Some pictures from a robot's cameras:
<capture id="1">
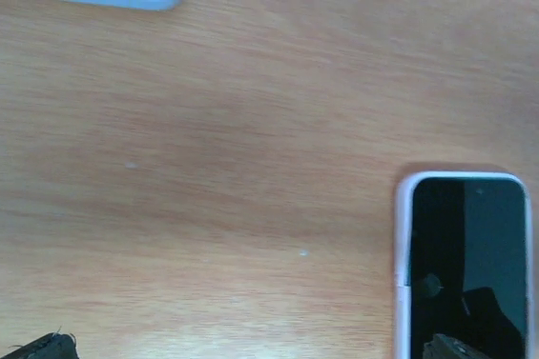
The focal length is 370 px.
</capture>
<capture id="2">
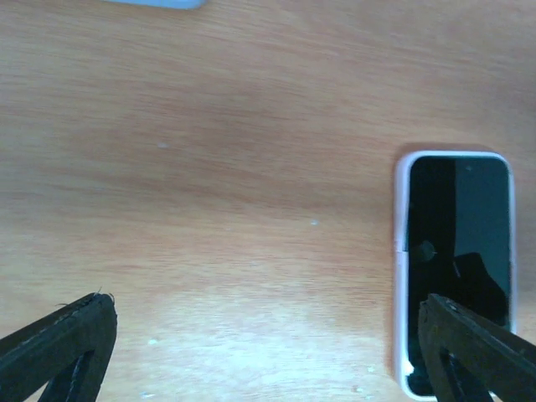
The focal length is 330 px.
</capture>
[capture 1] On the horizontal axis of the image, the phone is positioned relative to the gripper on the right.
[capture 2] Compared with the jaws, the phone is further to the right in the image.
